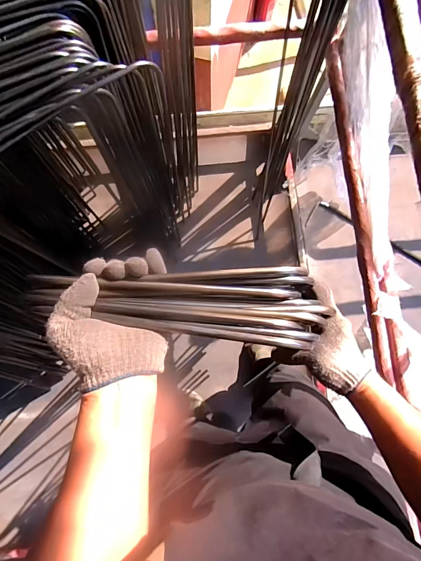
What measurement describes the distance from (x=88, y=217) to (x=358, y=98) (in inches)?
40.16

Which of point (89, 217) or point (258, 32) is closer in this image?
point (258, 32)

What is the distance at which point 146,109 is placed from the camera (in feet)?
3.300

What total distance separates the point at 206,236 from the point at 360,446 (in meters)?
0.996

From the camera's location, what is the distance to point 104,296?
1.190 feet

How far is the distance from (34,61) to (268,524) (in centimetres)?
72.9

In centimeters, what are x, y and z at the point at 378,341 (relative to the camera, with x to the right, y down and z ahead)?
(39.2, 14.3, 80.2)

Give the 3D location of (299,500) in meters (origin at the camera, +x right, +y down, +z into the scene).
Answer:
(0.084, 0.207, 0.324)

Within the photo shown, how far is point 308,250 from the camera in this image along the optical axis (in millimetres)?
1408

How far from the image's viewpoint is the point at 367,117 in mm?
796

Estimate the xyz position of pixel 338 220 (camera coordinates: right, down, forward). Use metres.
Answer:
(0.543, -0.257, 1.462)

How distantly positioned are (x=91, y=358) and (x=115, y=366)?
0.023 metres

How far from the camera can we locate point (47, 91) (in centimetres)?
56.5

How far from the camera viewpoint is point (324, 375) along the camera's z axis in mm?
445

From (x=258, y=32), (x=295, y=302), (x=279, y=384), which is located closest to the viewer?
(x=295, y=302)

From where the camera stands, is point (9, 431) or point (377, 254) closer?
point (377, 254)

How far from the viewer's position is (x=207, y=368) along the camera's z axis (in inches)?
52.80

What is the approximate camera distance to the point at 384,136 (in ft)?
2.546

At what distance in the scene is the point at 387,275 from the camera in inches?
32.34

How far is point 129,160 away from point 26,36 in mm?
570

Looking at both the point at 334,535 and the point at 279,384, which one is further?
the point at 279,384

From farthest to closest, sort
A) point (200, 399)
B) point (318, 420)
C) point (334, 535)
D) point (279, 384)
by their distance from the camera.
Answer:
1. point (200, 399)
2. point (279, 384)
3. point (318, 420)
4. point (334, 535)

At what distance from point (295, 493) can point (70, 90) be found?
25.26 inches
